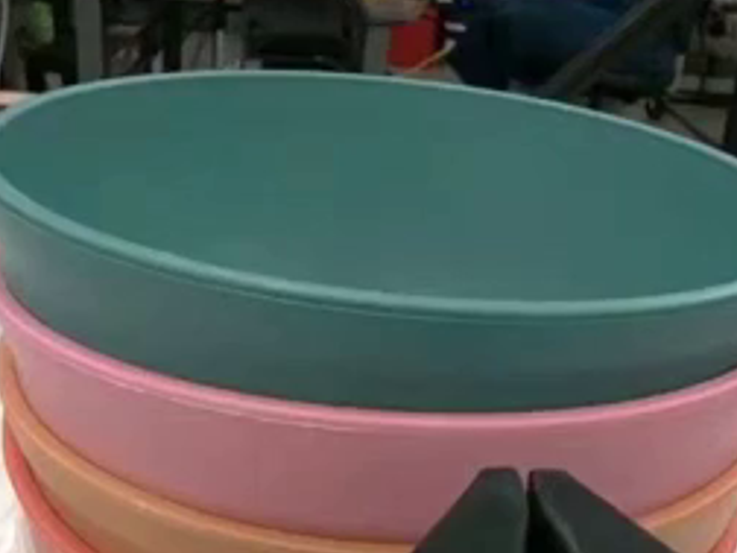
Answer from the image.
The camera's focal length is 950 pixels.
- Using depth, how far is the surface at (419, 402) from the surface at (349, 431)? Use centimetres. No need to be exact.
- Approx. 1 centimetre
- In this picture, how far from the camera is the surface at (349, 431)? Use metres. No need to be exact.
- Approx. 0.11 metres
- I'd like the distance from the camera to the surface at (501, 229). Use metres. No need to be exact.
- Approx. 0.23 metres
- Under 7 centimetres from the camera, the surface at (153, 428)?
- No
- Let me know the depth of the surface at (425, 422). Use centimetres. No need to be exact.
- Approx. 11 centimetres
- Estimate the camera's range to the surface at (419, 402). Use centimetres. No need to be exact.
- Approx. 12 centimetres
